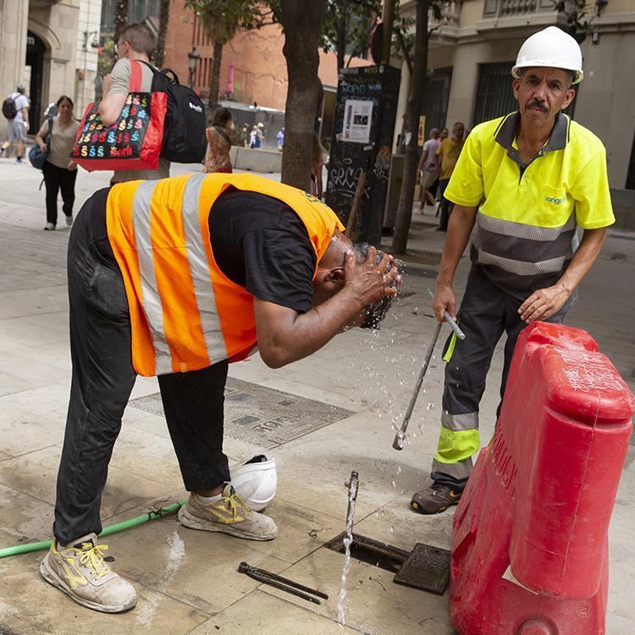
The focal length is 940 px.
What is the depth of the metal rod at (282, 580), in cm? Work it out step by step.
Opposite edges: (238, 566), (326, 600)
Real span ≈ 31.9 cm
Span in pixels = √((326 − 238)² + (600 − 566)²) = 94 px
Depth = focal length × real span / span in pixels = 940 × 31.9 / 94 = 319.0 cm
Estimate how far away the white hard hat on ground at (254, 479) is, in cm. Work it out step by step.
Opposite edges: (258, 454), (258, 511)
Real span ≈ 21.7 cm
Span in pixels = 511 − 454 = 57 px
Depth = focal length × real span / span in pixels = 940 × 21.7 / 57 = 357.9 cm
